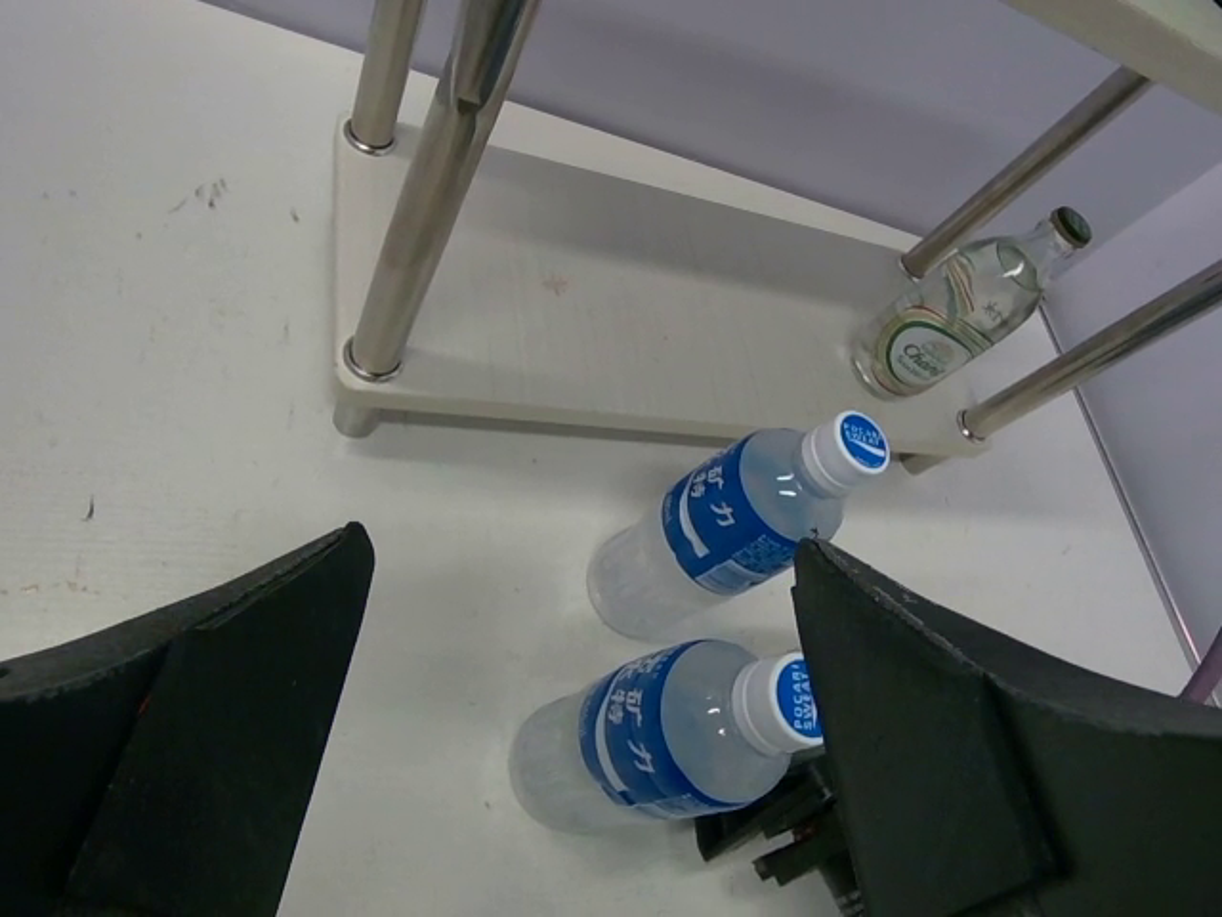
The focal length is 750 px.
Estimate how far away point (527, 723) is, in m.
0.402
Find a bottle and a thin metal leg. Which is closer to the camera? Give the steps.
Bottle: pixel (694, 726), depth ≈ 26.0 cm
Thin metal leg: pixel (493, 27), depth ≈ 22.5 cm
Comparison: 22.5 < 26.0
Closer to the camera: thin metal leg
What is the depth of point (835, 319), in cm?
57.2
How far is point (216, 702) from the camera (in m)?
0.093
